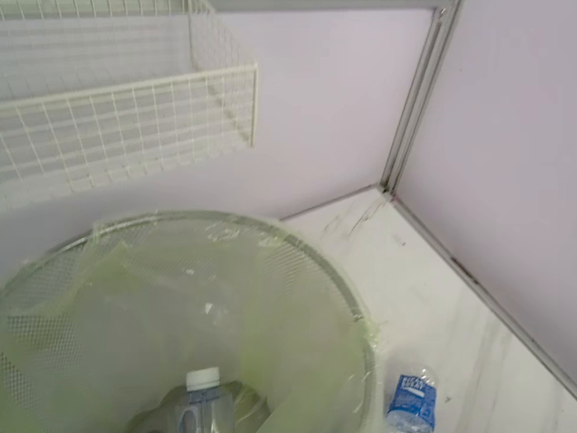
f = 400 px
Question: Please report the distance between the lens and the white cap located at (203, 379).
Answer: 51.0 cm

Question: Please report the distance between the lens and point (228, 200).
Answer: 70.0 cm

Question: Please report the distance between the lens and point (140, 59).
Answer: 48.2 cm

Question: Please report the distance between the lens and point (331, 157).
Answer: 76.7 cm

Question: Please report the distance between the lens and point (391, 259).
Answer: 73.7 cm

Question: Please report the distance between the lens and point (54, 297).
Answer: 33.9 cm

